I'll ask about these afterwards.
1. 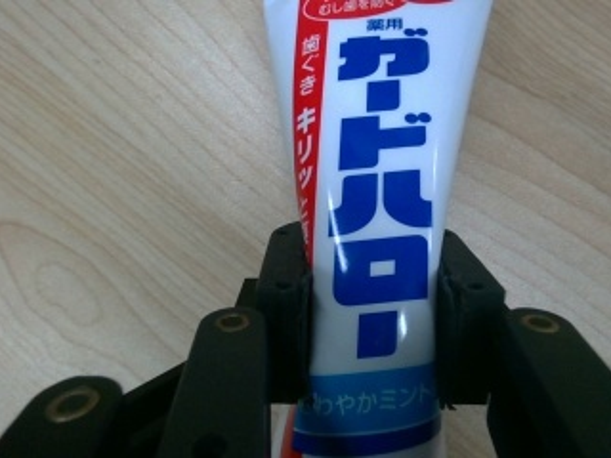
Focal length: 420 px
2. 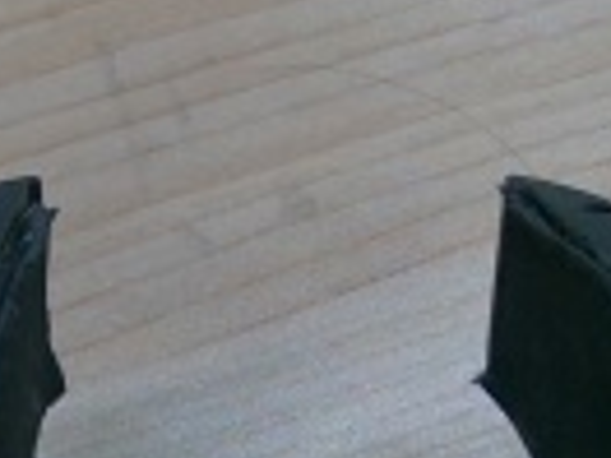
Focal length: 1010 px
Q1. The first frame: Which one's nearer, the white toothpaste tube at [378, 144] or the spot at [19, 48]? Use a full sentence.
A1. Of the spot at [19, 48] and the white toothpaste tube at [378, 144], the one nearer the lens is the white toothpaste tube at [378, 144].

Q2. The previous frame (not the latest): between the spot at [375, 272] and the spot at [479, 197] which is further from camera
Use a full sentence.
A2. Of the two, the spot at [375, 272] and the spot at [479, 197], the farther is the spot at [479, 197].

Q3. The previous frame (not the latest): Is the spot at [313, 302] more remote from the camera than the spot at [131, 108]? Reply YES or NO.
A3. NO

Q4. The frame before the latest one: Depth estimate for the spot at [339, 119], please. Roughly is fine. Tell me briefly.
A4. The scene depth at the spot at [339, 119] is 9 centimetres.

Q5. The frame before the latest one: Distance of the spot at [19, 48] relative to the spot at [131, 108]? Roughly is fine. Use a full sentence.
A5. The distance of the spot at [131, 108] from the spot at [19, 48] is about 4 centimetres.

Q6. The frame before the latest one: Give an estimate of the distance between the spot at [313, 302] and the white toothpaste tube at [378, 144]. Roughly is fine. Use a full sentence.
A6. distance from the spot at [313, 302] to the white toothpaste tube at [378, 144] is roughly 3 centimetres

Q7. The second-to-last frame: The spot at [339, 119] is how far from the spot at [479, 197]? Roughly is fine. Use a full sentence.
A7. The spot at [339, 119] lies at a distance from the spot at [479, 197] of about 6 centimetres.

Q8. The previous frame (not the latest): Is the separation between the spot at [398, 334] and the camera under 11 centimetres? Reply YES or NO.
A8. YES

